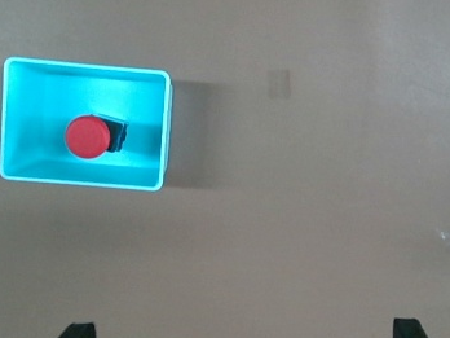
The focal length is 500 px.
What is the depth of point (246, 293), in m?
0.542
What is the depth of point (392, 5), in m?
0.524
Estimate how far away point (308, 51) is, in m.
0.523
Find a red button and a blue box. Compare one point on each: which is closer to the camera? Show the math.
Red button: at (87, 131), depth ≈ 43.8 cm
Blue box: at (47, 92), depth ≈ 50.6 cm
Compare the depths: 43.8 < 50.6
Closer to the camera: red button
